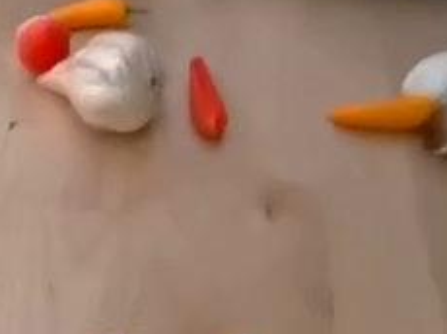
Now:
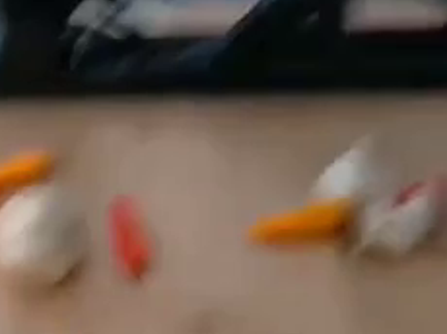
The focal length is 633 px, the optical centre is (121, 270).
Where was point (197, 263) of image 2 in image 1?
[272, 139]
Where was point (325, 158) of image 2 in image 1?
[419, 53]
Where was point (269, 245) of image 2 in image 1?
[349, 132]
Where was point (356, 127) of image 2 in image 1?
out of view
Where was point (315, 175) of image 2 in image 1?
[407, 69]
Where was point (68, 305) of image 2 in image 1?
[138, 160]
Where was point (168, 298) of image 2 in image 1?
[240, 169]
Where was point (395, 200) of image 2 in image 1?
out of view
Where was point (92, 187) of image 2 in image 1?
[168, 42]
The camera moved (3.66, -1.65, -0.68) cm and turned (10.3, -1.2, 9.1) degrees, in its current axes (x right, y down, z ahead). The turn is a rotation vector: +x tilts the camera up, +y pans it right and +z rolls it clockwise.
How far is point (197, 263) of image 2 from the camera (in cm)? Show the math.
Same point in image 1: (272, 139)
Lens distortion: small
With the camera's turn undone = (272, 139) rotated by (-10.3, 1.2, -9.1) degrees = (269, 231)
Shift in x = 269 − 197 = 72 px
Pixels from centre = 269 − 121 = 148 px
Depth = (focal length × move right − pixels from centre × move ahead) / shift = (633 × 3.66 − 148 × (-0.68)) / 72 = (2316.78 − (-100.64)) / 72 = 2417.42 / 72 = 33.6 cm
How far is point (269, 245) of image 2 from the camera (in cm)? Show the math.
Same point in image 1: (349, 132)
Lens distortion: small
With the camera's turn undone = (349, 132) rotated by (-10.3, 1.2, -9.1) degrees = (342, 212)
Shift in x = 342 − 269 = 73 px
Pixels from centre = 342 − 121 = 221 px
Depth = (focal length × move right − pixels from centre × move ahead) / shift = (633 × 3.66 − 221 × (-0.68)) / 73 = (2316.78 − (-150.28)) / 73 = 2467.06 / 73 = 33.8 cm
